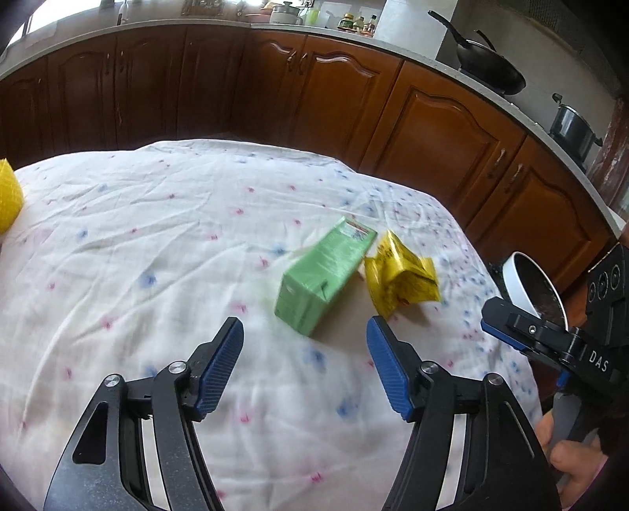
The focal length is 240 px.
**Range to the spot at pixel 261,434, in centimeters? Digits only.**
11.1

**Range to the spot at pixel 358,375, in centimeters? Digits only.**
15.0

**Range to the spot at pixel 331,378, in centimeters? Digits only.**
14.5

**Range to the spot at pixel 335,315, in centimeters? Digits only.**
17.9

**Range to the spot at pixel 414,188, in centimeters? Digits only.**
74.6

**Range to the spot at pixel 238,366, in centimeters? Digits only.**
13.6

